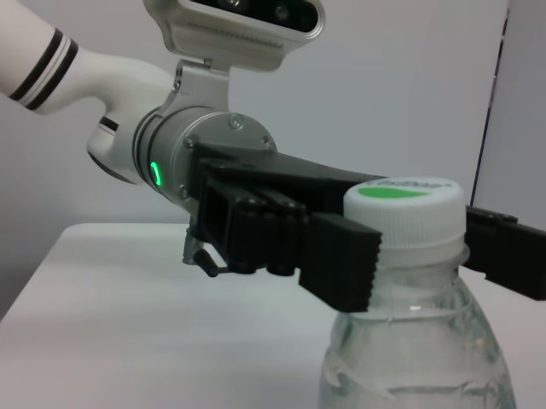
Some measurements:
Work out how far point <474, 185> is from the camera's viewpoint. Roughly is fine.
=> Roughly 31 in from the viewpoint.
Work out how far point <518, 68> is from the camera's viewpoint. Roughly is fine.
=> Roughly 27 in from the viewpoint.
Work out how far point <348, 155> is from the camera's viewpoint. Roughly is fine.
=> Roughly 29 in from the viewpoint.
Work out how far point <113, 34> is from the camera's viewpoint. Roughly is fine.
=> Roughly 26 in from the viewpoint.
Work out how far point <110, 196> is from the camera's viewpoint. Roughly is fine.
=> Roughly 29 in from the viewpoint.
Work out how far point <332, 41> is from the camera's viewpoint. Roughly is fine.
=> Roughly 27 in from the viewpoint.
